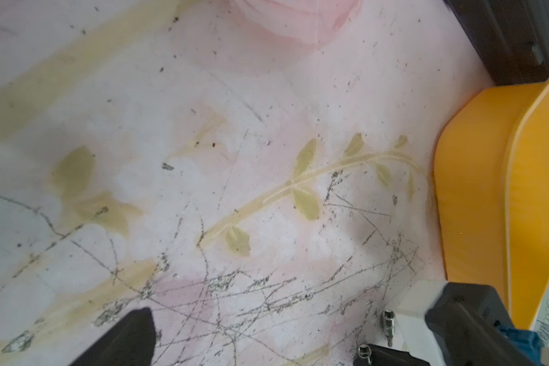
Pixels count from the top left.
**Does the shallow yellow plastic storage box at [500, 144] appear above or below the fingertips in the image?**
In the image, the shallow yellow plastic storage box at [500, 144] is above the fingertips.

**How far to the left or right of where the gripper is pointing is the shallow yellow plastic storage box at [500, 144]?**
Looks like 6.0 inches right.

